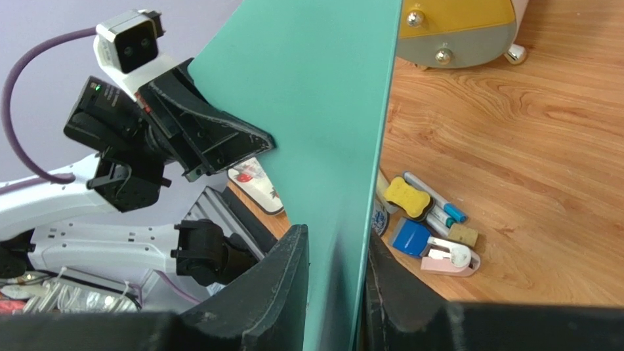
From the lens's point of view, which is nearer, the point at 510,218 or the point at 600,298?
the point at 600,298

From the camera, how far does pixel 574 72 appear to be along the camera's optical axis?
1.651ft

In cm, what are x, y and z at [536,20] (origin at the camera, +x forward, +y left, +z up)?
(57.5, -31.3, 21.6)

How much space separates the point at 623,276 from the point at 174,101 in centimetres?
44.1

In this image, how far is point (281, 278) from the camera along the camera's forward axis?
92 millimetres

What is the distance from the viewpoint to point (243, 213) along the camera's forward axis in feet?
2.85

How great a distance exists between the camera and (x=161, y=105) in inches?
14.95

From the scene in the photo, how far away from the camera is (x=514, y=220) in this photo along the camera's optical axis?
47.5 centimetres

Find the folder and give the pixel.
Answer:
[331, 86]

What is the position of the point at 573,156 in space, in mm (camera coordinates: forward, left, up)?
(460, -294, 21)

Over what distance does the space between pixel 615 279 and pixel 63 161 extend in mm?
906

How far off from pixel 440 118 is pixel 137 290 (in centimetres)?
76.4

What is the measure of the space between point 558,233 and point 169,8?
0.76 m

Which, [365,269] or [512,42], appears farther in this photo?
[512,42]

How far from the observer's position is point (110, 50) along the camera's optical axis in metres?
0.37

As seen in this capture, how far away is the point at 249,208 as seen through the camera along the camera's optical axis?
84.8cm

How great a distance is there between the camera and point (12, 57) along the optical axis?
738 millimetres

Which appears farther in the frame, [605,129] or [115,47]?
[605,129]
